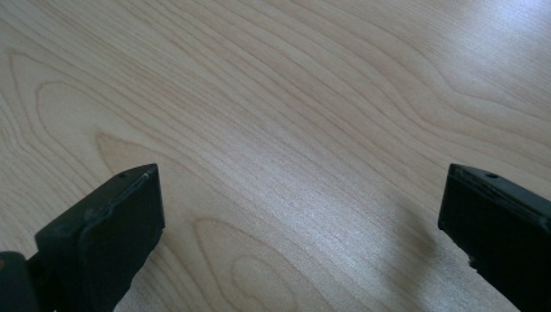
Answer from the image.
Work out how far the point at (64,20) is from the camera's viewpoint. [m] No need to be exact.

Maybe 0.15 m.

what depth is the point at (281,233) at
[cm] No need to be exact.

Somewhere near 10 cm.

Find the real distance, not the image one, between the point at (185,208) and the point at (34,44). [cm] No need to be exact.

I get 12 cm.

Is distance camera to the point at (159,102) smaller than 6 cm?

nope

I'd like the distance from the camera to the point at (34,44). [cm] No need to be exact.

About 14 cm from the camera.

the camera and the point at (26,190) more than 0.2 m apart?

nope

